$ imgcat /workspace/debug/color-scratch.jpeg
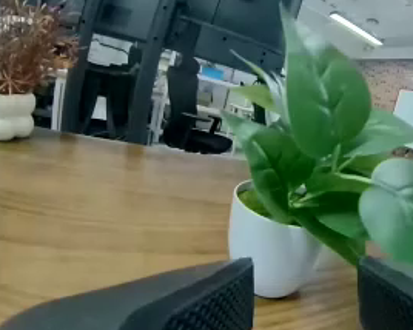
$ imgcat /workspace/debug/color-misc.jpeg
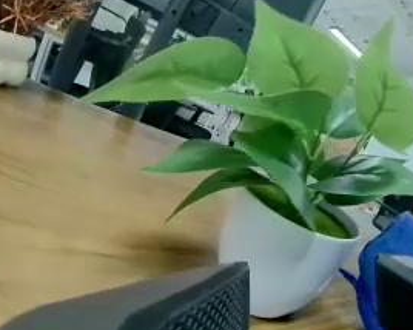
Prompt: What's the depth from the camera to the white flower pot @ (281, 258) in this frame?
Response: The white flower pot @ (281, 258) sits about 12.5 cm away.

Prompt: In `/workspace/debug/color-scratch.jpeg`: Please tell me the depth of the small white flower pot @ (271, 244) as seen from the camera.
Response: The depth is 16.2 cm.

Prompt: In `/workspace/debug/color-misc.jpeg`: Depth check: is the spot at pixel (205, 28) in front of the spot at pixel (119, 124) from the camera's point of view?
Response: No

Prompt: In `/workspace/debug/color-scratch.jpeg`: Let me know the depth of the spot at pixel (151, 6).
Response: Roughly 68.6 cm.

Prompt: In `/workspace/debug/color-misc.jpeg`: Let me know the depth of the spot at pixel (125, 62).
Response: It's roughly 162.8 cm from the lens.

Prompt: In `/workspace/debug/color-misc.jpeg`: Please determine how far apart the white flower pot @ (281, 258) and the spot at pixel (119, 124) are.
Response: Approximately 41.6 cm.

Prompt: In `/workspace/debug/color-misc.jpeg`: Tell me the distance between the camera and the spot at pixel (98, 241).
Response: It's roughly 17.8 cm from the lens.

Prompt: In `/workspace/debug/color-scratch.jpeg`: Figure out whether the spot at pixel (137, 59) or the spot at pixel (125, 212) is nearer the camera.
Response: Going with the spot at pixel (125, 212).

